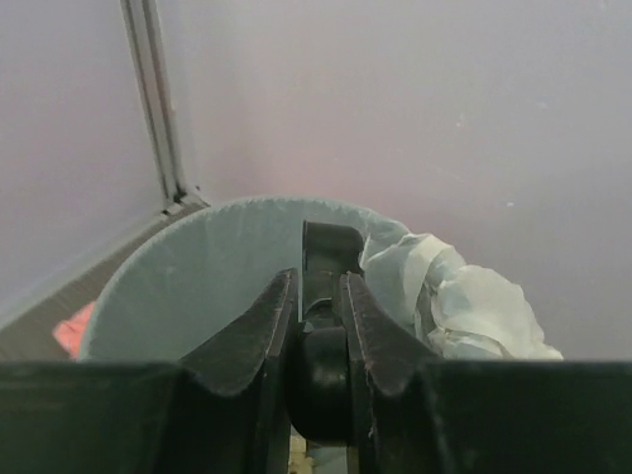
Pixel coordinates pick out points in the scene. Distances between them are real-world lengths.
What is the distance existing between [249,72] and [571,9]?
0.34 m

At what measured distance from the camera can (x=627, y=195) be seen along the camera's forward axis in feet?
1.24

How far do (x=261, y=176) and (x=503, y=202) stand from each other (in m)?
0.32

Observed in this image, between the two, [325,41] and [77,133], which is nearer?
[325,41]

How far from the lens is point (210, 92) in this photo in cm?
62.1

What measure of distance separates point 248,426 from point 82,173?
0.67 meters

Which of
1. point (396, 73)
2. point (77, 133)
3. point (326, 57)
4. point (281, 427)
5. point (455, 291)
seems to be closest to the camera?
point (281, 427)

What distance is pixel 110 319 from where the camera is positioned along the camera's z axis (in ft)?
1.00

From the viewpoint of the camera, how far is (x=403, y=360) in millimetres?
82

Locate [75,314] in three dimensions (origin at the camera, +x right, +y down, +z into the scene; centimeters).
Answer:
(-29.7, 9.5, 61.7)

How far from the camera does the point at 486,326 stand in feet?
0.97

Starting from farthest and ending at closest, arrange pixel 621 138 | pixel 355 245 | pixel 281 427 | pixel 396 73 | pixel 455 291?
pixel 396 73
pixel 621 138
pixel 455 291
pixel 355 245
pixel 281 427

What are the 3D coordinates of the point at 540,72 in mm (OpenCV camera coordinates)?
(170, -124, 367)

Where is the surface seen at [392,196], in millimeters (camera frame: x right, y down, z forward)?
(82, -43, 529)

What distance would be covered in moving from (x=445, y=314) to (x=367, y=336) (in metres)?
0.23

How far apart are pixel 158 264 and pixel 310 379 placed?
0.26 metres

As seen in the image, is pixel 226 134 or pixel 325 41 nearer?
pixel 325 41

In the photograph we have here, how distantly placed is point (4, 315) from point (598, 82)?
67.4 cm

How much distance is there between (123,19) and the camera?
1.923 feet

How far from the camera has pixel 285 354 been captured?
9.5cm

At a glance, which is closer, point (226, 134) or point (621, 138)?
point (621, 138)

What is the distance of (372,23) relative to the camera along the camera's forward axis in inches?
16.92

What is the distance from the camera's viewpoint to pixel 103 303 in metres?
0.30
